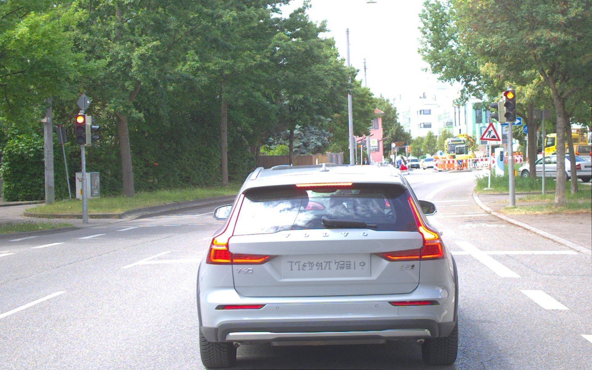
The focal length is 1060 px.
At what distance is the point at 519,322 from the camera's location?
9.90 metres

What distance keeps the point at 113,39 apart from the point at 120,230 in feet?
49.8

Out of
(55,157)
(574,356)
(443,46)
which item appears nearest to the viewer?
(574,356)

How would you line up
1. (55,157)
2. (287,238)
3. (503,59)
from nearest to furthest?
(287,238) < (503,59) < (55,157)

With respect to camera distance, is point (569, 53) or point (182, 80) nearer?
point (569, 53)

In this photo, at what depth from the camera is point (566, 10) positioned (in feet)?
77.9

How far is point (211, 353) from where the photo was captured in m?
7.48

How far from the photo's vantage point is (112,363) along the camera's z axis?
8.29 metres

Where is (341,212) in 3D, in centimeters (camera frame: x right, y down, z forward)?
(39, 26, 865)

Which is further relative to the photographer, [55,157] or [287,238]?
[55,157]

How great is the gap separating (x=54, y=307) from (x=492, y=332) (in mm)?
5220

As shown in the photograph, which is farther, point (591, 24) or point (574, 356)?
point (591, 24)

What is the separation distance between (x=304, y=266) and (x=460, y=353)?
1.25 meters

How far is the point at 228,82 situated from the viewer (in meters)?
51.1

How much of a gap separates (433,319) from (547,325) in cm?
327

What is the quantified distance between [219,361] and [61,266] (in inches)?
423

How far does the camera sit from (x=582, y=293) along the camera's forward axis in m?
12.1

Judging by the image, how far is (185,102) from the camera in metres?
50.0

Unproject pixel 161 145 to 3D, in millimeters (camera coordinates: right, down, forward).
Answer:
(-6555, -1773, 52270)

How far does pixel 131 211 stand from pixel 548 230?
55.7 ft

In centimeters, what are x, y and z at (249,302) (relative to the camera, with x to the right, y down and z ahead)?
(-29, 78, 687)

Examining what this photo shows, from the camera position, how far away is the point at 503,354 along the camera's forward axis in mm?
8286

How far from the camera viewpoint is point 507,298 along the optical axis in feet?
38.0
